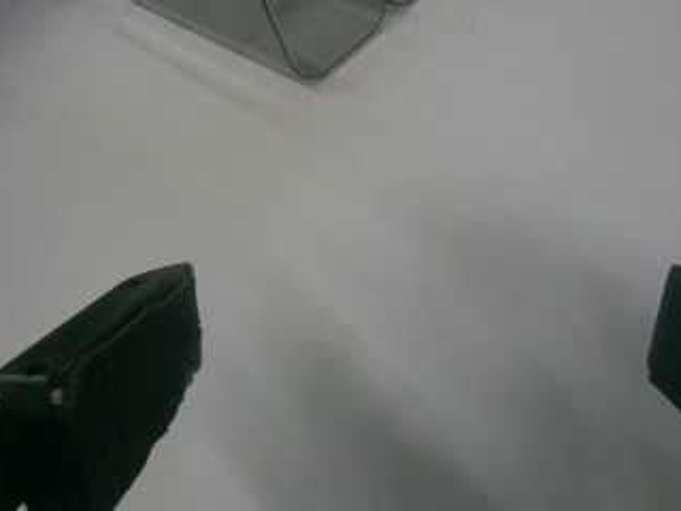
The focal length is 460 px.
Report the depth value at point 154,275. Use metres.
around 0.085 metres

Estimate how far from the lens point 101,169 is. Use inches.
around 8.7 inches

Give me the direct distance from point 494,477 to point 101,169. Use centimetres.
around 20.8 centimetres

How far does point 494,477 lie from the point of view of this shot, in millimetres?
around 111 millimetres

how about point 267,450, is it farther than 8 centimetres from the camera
yes

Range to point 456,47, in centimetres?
around 20.0 centimetres

